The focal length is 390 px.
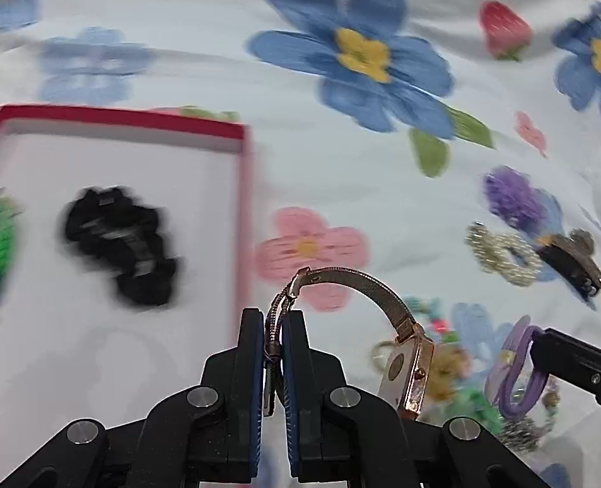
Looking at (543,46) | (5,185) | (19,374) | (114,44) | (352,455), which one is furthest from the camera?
(543,46)

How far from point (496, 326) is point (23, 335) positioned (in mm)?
332

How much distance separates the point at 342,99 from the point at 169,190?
0.207 meters

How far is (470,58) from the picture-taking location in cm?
50.7

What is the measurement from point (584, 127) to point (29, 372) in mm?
797

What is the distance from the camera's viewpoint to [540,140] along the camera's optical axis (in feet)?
1.743

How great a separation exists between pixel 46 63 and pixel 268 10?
251mm

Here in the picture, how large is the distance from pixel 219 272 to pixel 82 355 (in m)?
0.097

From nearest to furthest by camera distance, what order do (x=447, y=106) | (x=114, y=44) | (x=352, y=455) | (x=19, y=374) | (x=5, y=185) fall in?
1. (x=352, y=455)
2. (x=19, y=374)
3. (x=5, y=185)
4. (x=114, y=44)
5. (x=447, y=106)

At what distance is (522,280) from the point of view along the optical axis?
0.317m

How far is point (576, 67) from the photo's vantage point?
0.519 meters

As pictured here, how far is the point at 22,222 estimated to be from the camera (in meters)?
0.211

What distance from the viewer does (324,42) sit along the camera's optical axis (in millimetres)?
414

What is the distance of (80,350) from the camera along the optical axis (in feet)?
0.603

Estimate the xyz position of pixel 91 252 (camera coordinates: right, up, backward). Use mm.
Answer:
(-123, -6, -206)

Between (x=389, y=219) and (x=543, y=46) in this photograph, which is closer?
(x=389, y=219)

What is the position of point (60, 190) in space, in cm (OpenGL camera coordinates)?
(-16.7, 3.6, -23.3)

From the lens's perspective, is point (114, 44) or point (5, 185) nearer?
point (5, 185)

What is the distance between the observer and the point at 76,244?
8.18 inches

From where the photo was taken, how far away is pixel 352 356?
0.234 meters

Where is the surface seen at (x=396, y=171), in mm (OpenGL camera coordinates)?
(88, 64, -341)

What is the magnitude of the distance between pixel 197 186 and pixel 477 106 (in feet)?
1.385
